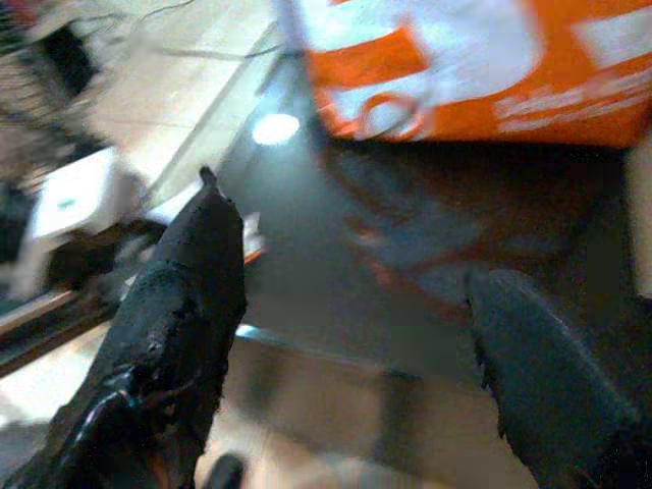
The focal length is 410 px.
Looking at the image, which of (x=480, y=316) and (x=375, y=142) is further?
(x=375, y=142)

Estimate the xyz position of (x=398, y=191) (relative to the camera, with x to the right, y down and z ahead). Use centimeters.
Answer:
(6.7, -4.3, 35.8)

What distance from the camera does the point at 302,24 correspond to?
0.349 metres

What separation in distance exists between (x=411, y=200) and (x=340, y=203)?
0.061 meters

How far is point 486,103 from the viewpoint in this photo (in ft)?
1.016

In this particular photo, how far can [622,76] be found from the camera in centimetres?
27.0

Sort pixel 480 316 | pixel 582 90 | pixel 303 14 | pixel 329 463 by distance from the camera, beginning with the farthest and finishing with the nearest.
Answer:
pixel 329 463, pixel 303 14, pixel 582 90, pixel 480 316

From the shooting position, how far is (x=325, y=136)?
1.360 feet

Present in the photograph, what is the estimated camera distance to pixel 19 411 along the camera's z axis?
3.071 feet

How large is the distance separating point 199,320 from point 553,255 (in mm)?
298

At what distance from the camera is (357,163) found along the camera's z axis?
38.6 cm

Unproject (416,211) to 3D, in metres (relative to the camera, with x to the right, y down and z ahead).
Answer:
(0.079, -0.024, 0.342)

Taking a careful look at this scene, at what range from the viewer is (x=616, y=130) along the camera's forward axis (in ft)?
1.008

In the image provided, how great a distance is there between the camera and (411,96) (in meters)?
0.326

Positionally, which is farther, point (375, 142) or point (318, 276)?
point (375, 142)

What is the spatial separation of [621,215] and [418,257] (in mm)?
157

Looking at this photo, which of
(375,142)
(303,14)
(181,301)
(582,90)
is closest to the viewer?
(181,301)

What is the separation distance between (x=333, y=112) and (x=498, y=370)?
33.1 cm

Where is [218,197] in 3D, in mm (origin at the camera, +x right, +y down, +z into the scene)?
(-24, -10, 93)

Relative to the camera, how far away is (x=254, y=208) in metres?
0.368

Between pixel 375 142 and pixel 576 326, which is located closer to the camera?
pixel 576 326

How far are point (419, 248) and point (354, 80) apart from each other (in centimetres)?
15.0

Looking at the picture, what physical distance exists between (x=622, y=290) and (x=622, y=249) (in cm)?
3.6
